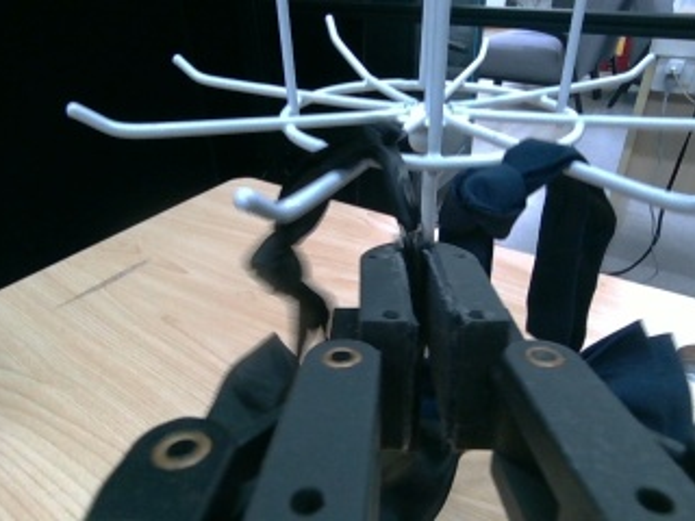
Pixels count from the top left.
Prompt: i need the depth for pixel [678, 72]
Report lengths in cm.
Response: 110cm

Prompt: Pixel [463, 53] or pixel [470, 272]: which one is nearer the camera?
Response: Pixel [470, 272]

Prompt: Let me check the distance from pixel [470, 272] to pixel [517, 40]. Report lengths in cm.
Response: 305cm

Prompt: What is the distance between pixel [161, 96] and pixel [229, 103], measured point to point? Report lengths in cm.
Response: 20cm

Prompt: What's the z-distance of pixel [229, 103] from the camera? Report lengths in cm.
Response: 137cm

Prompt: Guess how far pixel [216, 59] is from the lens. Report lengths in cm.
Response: 132cm

